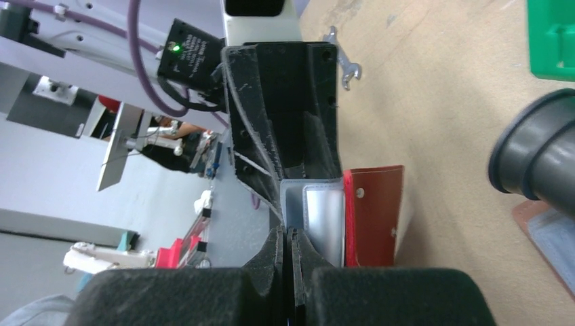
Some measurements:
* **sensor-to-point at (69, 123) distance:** 1.151m
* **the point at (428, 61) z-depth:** 0.283m
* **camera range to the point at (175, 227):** 2.876m
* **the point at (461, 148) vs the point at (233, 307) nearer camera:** the point at (233, 307)
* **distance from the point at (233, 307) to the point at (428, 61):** 0.305m
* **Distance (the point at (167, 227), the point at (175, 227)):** 0.078m
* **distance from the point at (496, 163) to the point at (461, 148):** 0.098m
